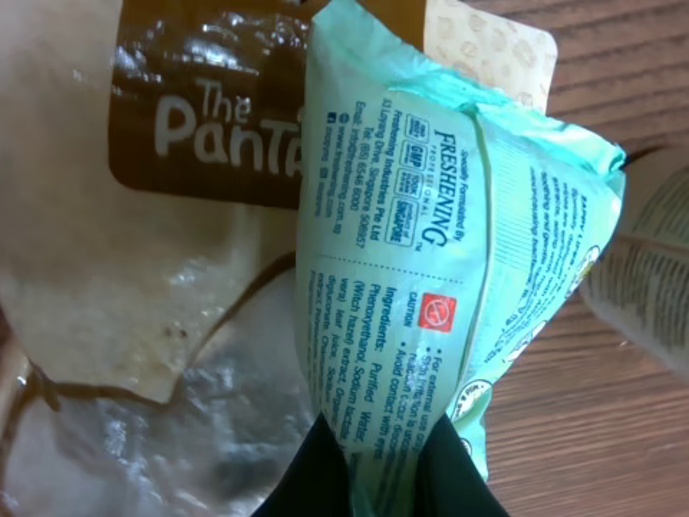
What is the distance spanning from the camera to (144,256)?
0.125 metres

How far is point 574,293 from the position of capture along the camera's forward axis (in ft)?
0.546

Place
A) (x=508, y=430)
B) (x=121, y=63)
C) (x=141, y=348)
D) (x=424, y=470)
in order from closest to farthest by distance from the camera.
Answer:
(x=424, y=470) → (x=121, y=63) → (x=141, y=348) → (x=508, y=430)

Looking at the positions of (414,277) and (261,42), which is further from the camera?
(261,42)

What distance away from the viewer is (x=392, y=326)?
0.234ft

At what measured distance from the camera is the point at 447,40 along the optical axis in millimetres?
124

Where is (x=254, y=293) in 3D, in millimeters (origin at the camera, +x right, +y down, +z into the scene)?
(-25, 10, 130)

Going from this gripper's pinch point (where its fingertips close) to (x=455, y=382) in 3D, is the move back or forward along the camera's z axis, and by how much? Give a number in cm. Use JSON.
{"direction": "back", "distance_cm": 2.1}

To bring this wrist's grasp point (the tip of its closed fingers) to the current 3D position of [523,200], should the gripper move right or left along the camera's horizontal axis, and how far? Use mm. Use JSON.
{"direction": "right", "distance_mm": 26}

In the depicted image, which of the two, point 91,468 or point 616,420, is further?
point 616,420

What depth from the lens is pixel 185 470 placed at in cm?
14.4

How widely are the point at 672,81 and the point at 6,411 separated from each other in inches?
9.07

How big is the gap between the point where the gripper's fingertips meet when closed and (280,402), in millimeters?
47

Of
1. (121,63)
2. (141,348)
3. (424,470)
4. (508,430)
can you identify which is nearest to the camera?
(424,470)

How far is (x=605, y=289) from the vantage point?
0.139 m

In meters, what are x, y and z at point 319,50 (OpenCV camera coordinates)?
(-0.004, -0.035, 0.079)

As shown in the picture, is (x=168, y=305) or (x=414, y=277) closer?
(x=414, y=277)

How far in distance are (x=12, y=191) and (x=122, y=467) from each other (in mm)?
86

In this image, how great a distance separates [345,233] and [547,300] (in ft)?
0.131

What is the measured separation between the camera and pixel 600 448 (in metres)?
0.199

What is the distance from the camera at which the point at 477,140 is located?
0.250 feet

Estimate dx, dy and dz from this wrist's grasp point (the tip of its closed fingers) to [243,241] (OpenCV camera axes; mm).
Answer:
(-31, -38, 31)

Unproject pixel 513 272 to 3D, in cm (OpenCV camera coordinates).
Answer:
(2.8, 0.2, 7.7)

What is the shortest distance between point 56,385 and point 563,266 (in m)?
0.141

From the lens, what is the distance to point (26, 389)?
142 mm

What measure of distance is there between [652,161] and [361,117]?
11.4 cm

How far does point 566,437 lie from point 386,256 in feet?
0.553
